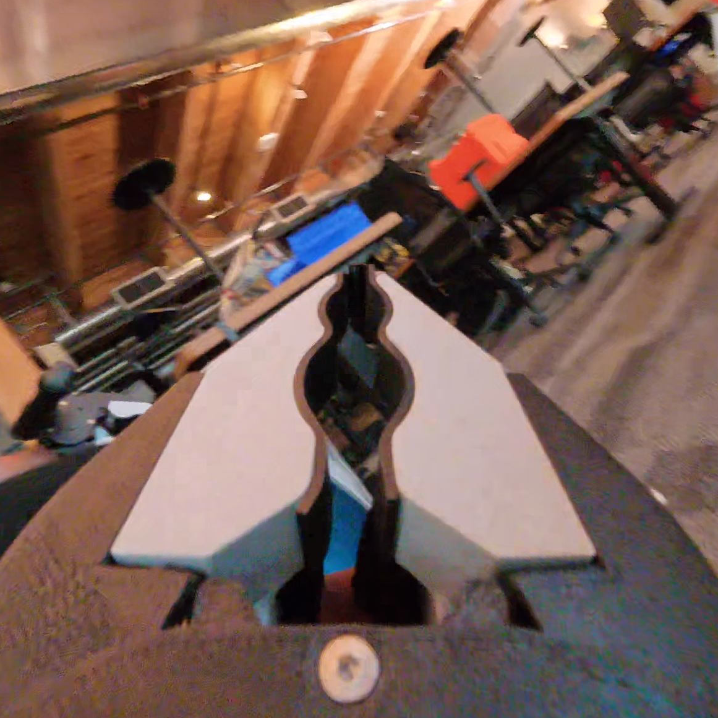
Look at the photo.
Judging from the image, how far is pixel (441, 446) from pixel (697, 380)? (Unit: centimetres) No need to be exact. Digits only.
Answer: 117
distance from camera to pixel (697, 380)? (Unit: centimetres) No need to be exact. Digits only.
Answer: 103
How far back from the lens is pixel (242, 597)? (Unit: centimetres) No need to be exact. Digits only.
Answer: 6
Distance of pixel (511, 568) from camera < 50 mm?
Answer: No
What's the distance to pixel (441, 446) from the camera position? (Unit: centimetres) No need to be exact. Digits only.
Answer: 8
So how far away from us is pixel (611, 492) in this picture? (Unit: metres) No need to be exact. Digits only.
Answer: 0.07
